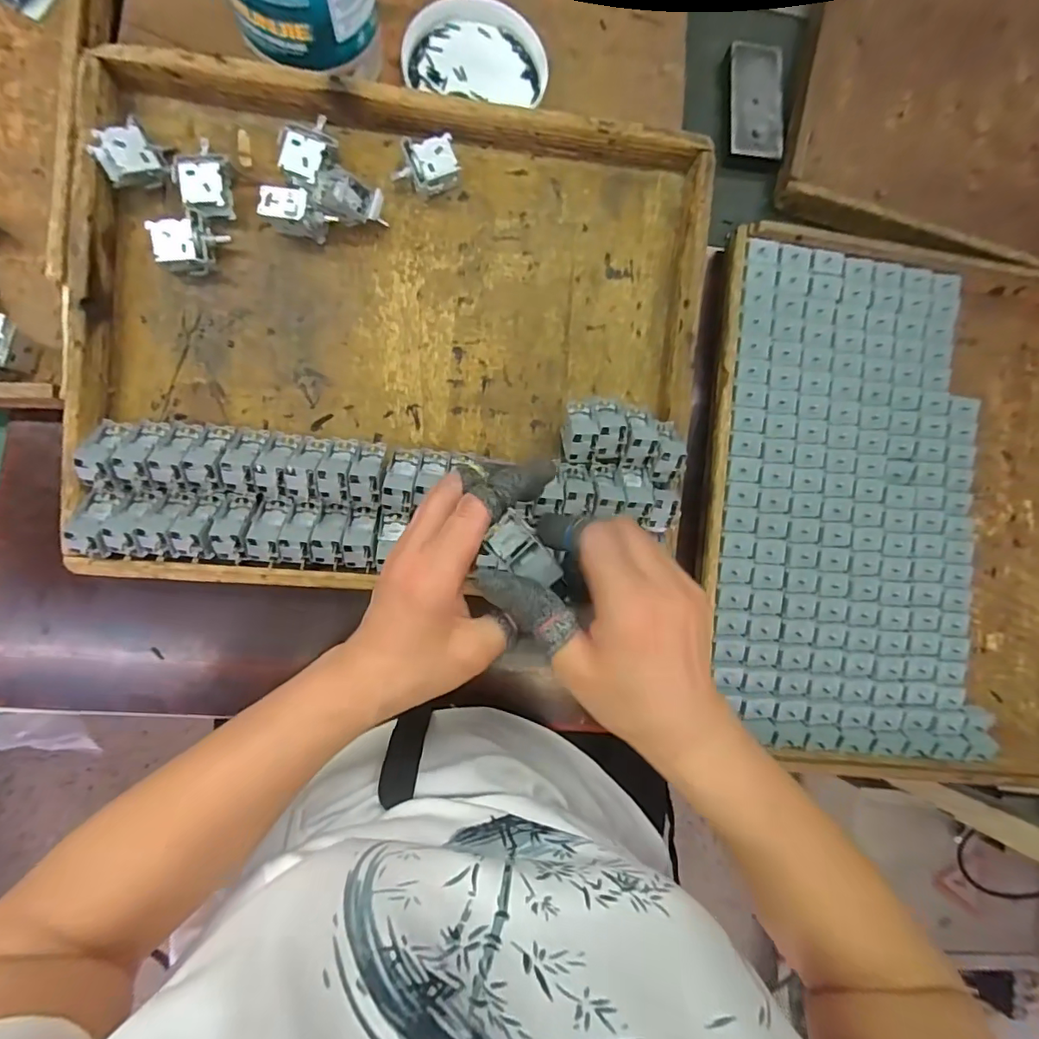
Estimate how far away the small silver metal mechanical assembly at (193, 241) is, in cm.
41.3
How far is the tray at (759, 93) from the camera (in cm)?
53.3
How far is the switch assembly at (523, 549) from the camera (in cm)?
29.3
